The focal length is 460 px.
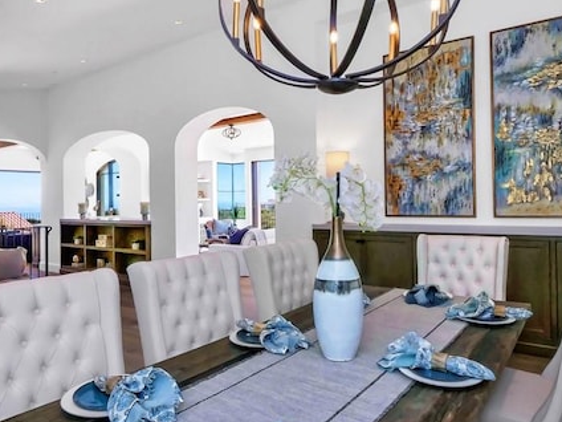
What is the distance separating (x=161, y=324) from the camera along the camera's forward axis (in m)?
1.84

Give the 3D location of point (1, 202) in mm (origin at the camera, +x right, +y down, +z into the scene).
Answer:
(-7395, -235, 12300)

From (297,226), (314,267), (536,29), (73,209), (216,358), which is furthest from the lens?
(73,209)

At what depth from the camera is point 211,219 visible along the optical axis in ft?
38.8

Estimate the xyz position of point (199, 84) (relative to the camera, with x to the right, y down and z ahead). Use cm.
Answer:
(-101, -157, 572)

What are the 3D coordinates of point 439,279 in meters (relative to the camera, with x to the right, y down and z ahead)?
(0.96, 0.41, 2.83)

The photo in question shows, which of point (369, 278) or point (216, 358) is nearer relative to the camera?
point (216, 358)

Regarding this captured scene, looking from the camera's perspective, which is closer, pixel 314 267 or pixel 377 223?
pixel 377 223

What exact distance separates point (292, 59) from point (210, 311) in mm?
1137

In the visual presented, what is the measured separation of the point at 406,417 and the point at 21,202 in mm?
13737

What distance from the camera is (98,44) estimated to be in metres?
5.87

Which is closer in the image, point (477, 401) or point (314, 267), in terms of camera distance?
point (477, 401)

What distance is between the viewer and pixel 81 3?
4587 millimetres

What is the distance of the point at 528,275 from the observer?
3.43 m

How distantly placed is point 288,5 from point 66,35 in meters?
2.71

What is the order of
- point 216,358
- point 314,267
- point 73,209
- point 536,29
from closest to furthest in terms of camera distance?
point 216,358 → point 314,267 → point 536,29 → point 73,209

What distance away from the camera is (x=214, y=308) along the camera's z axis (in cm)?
208

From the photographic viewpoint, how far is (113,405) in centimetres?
103

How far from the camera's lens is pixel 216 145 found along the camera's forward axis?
39.2 ft

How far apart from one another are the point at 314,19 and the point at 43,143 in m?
5.70

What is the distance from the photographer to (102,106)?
7.07 m

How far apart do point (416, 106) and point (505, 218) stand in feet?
4.06

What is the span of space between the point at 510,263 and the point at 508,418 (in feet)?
7.03
